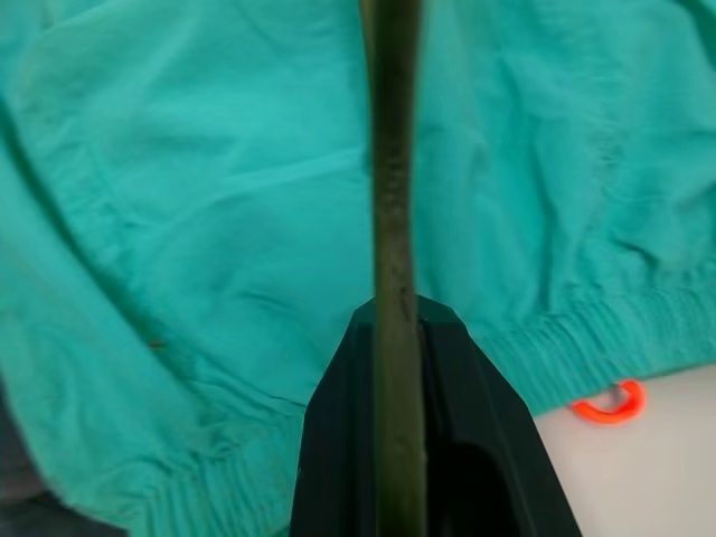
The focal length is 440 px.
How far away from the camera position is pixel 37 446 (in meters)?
0.111

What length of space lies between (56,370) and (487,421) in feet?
0.374

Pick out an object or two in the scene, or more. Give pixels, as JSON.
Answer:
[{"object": "wire", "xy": [392, 168]}]

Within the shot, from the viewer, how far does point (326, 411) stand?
6.7cm

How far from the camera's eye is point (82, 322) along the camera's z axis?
120 millimetres

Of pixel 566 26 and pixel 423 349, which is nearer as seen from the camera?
pixel 423 349

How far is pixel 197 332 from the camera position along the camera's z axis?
0.118 meters

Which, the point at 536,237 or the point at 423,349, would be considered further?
the point at 536,237

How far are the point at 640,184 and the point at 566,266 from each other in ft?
0.109

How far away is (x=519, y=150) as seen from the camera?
120 mm

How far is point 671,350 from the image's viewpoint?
117mm

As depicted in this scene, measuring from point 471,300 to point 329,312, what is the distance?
0.120 ft

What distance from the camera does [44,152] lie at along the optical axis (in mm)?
124

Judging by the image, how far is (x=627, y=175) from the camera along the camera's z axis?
123mm

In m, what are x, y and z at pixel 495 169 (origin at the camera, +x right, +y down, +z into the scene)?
(0.038, -0.026, 0.117)

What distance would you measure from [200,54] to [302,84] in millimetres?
29

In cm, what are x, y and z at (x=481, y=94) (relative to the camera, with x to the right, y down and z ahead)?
(3.4, -4.7, 11.9)
